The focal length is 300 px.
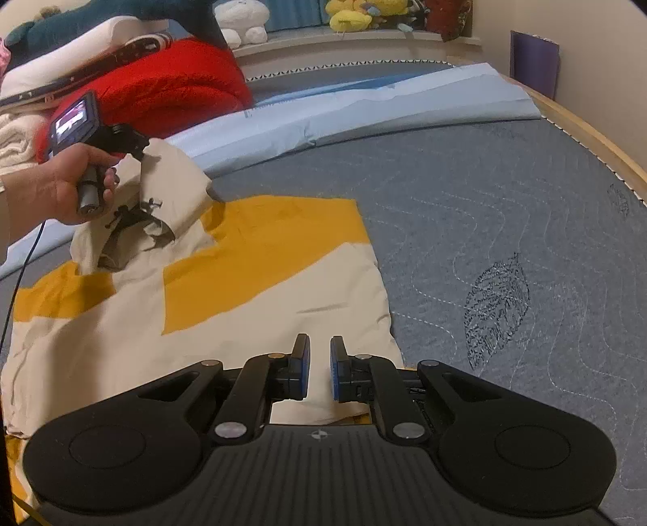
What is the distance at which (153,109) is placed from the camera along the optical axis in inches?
20.41

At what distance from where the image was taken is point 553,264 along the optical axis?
29.6 centimetres

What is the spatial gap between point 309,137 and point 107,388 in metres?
0.514

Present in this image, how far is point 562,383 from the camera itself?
206 millimetres

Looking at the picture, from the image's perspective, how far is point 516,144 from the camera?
498mm

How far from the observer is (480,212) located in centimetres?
37.1

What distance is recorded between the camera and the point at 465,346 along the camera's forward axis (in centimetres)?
25.4

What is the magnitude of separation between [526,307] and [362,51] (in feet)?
3.732

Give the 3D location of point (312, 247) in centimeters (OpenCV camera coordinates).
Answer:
(-1.0, -2.4, 31.7)

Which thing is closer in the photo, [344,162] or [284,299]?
[284,299]

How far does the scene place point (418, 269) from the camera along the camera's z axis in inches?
12.64

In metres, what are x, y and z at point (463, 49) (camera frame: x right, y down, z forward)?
(0.616, -0.958, 0.940)

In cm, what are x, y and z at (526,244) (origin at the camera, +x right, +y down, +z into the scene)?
(26.2, -3.2, 32.3)

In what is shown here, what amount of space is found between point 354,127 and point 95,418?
1.930ft

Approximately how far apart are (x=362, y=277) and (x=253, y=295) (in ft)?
0.342

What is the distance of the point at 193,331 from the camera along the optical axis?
0.882ft

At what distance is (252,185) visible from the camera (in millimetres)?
479

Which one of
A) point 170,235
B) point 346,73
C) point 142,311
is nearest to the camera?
point 142,311

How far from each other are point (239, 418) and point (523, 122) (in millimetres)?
845

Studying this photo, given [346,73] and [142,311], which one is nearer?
[142,311]

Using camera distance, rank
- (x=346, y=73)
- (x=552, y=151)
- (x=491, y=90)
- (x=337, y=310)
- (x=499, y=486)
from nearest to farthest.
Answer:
1. (x=499, y=486)
2. (x=337, y=310)
3. (x=552, y=151)
4. (x=491, y=90)
5. (x=346, y=73)

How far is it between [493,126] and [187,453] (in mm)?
759

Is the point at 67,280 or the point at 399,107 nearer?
the point at 67,280
